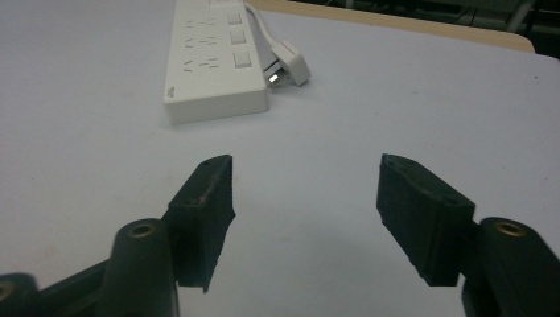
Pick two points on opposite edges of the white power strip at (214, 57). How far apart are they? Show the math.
Actual size ≈ 8.5 cm
Edges: (168, 63), (257, 53)
Size in the image = √((257 - 168)² + (63 - 53)²) = 90 px
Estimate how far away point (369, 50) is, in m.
0.318
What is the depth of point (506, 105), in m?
0.253
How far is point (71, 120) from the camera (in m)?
0.255
